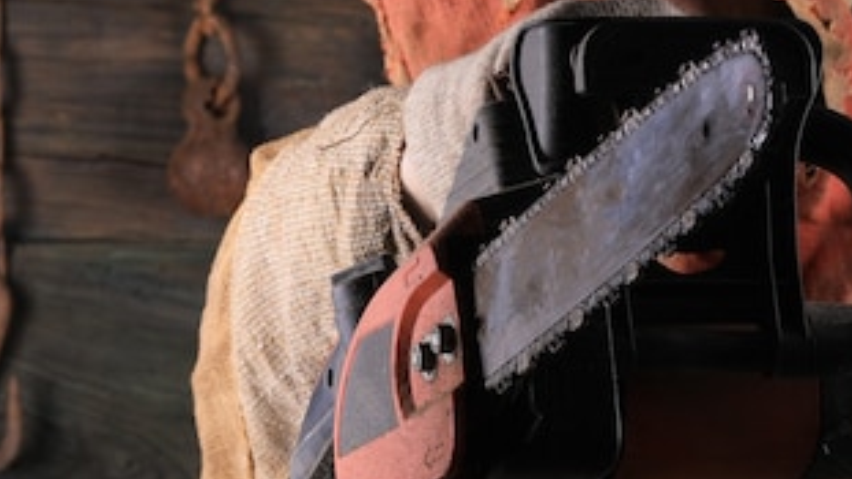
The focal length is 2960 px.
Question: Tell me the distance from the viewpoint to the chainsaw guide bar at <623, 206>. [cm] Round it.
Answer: 105 centimeters.

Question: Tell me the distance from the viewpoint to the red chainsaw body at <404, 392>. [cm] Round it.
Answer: 117 centimeters.

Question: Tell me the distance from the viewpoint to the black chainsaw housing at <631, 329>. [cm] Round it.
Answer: 115 centimeters.

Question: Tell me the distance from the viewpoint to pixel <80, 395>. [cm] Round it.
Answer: 216 centimeters.

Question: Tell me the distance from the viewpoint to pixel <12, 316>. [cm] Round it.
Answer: 215 centimeters.

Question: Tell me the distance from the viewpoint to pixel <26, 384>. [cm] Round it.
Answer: 215 centimeters.

